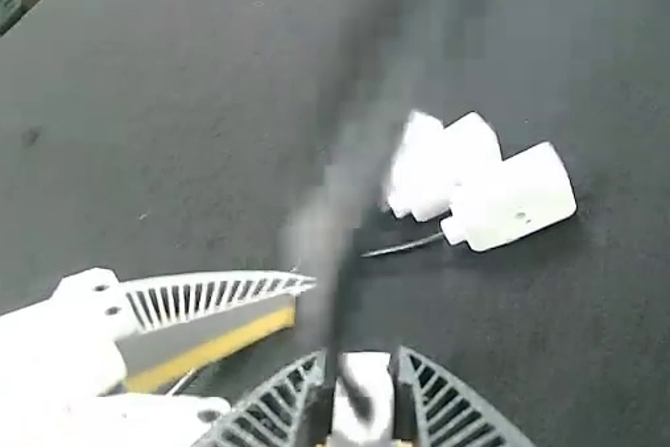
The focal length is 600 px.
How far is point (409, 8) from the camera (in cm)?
33.5
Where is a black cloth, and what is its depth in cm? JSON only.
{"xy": [642, 335], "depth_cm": 21.5}
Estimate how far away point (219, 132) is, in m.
0.342
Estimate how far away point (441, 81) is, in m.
0.302
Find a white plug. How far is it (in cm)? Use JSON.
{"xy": [522, 197], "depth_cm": 22.8}
